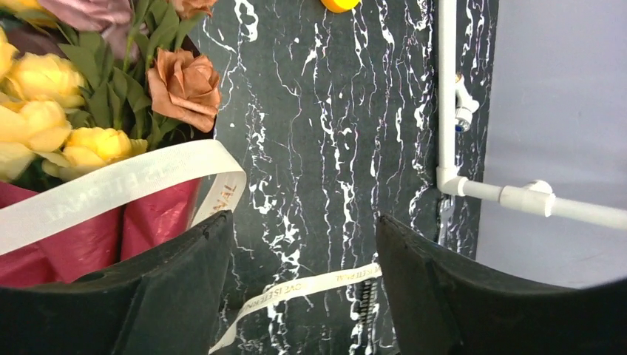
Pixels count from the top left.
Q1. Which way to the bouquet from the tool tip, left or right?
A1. left

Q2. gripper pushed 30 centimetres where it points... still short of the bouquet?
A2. no

